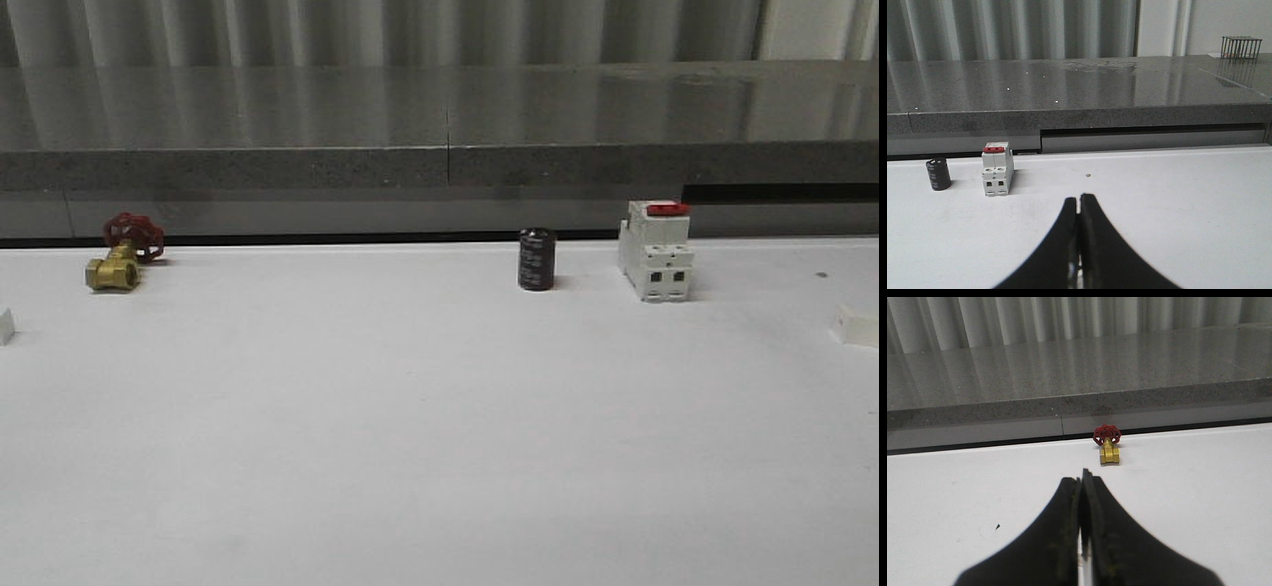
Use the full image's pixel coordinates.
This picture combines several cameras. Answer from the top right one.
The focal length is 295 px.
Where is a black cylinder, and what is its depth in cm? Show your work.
Pixel: (938, 173)
Opposite edges: (935, 158), (943, 189)
Size in the image = sqrt((943 - 935)^2 + (189 - 158)^2) = 32 px
Actual size: about 5.1 cm
Depth = focal length * actual size / size in the image = 295 * 5.1 / 32 = 47.0 cm
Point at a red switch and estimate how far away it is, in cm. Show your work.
Pixel: (996, 170)
Opposite edges: (997, 142), (997, 195)
Size in the image = 195 - 142 = 53 px
Actual size: about 8.3 cm
Depth = focal length * actual size / size in the image = 295 * 8.3 / 53 = 46.2 cm
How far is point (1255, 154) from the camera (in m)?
0.590
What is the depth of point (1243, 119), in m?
0.582
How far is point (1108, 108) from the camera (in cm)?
55.6
